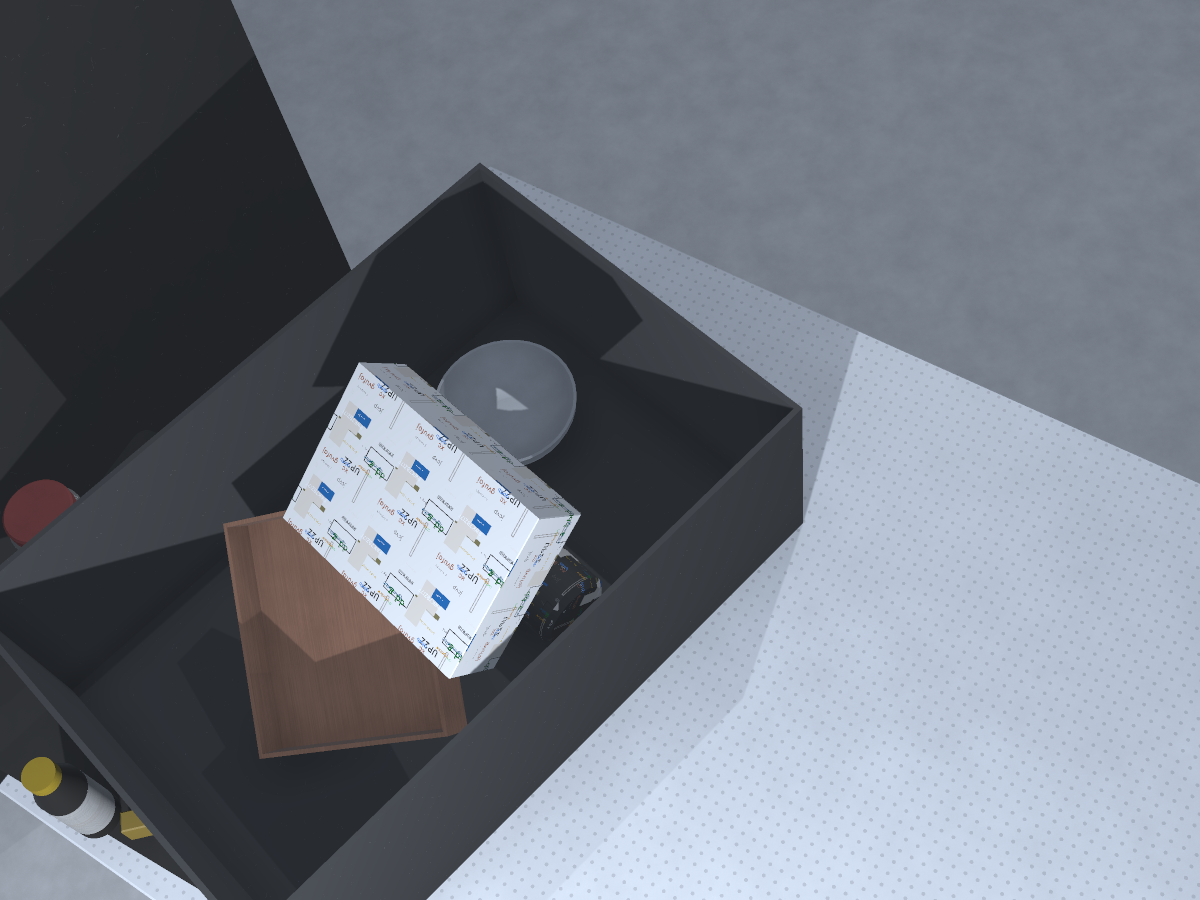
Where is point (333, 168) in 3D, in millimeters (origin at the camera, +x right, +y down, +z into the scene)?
(-466, -493, 2710)

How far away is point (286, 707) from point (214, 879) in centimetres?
21.3

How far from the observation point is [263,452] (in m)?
1.467

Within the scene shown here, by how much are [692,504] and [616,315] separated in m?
0.199

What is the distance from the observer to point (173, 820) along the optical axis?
132.0cm

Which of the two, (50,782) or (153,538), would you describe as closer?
(50,782)

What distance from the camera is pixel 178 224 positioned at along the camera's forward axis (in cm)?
187.0

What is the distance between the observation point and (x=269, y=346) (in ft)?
4.513

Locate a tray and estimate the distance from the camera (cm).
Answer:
[326,653], 139.2 cm

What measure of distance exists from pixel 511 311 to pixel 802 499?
39.2 centimetres

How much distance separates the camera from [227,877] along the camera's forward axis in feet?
4.350

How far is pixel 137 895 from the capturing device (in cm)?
213.1

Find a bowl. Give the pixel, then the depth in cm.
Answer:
(514, 395), 157.0 cm

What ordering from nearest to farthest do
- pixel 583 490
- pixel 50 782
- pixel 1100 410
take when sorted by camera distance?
pixel 50 782, pixel 583 490, pixel 1100 410

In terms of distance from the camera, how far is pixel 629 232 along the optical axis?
1.660 m

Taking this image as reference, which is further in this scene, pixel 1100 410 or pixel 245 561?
pixel 1100 410

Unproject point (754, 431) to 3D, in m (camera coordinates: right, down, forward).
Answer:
(0.138, -0.017, 1.385)

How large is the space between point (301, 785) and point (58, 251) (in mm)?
692

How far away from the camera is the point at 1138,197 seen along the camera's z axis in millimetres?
2484
